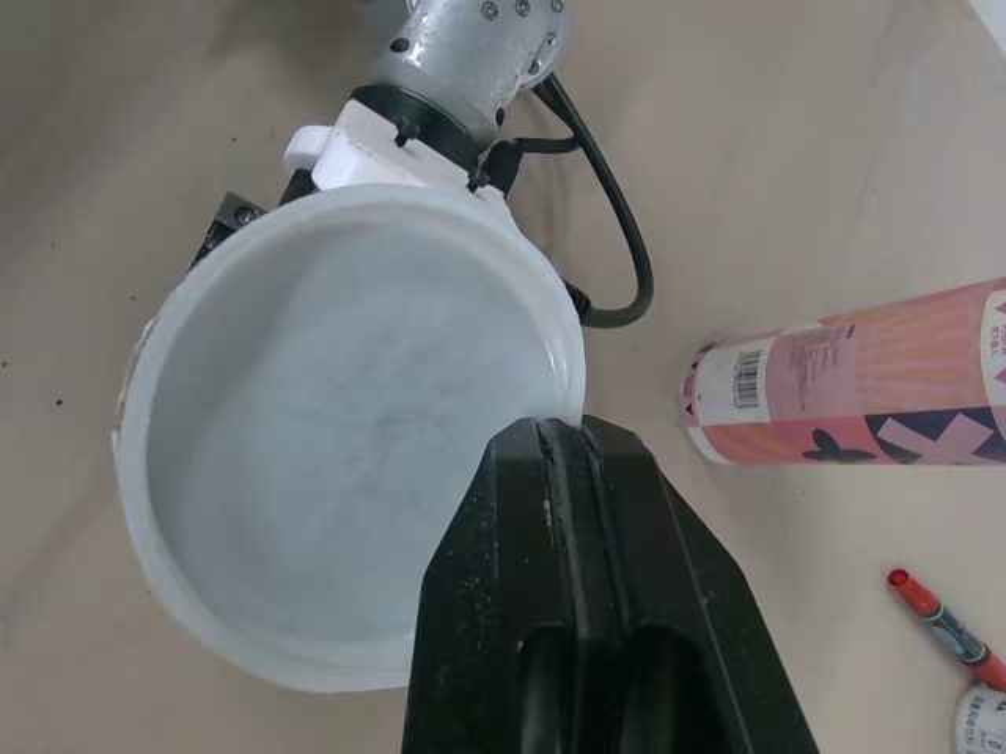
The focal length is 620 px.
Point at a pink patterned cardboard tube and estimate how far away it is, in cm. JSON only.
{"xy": [899, 384], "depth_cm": 21.3}
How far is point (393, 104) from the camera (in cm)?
18.7
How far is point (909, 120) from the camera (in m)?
0.42
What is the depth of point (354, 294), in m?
0.09
